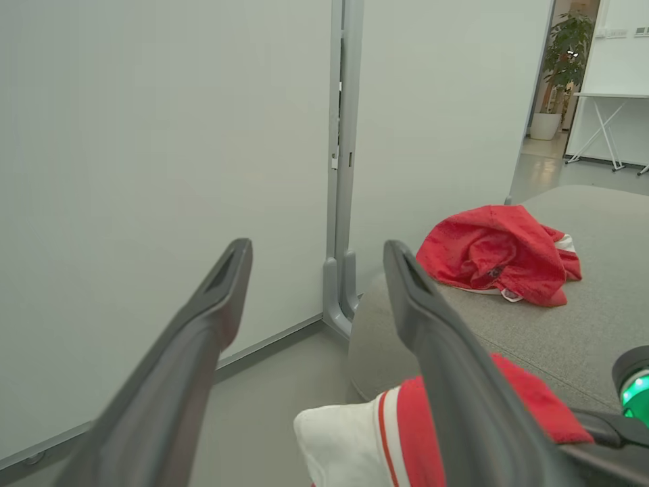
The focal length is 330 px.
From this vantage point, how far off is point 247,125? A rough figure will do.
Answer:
Roughly 58 cm
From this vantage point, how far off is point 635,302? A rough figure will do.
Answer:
Roughly 47 cm
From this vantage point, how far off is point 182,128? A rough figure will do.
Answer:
Roughly 51 cm
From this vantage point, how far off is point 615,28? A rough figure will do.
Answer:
Roughly 287 cm
